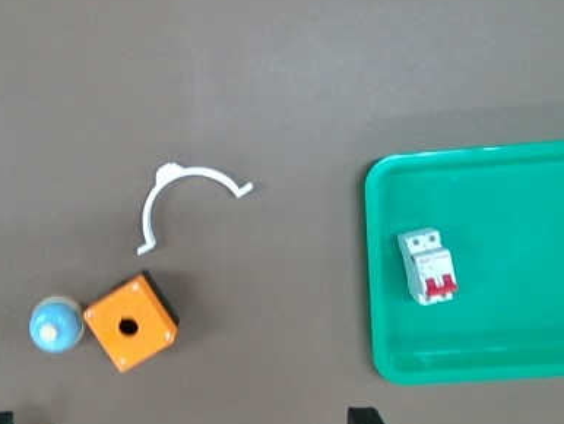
<question>what depth is the surface at <494, 281> at
Answer in a sentence.</question>
<answer>The depth is 67.9cm.</answer>
<question>what depth is the surface at <479, 234> at
Answer in a sentence.</question>
<answer>The depth is 67.1cm.</answer>
<question>what depth is the surface at <301, 347> at
Answer in a sentence.</question>
<answer>The depth is 68.0cm.</answer>
<question>what depth is the surface at <462, 165> at
Answer in a sentence.</question>
<answer>The depth is 65.8cm.</answer>
<question>what depth is the surface at <310, 303> at
Answer in a sentence.</question>
<answer>The depth is 67.2cm.</answer>
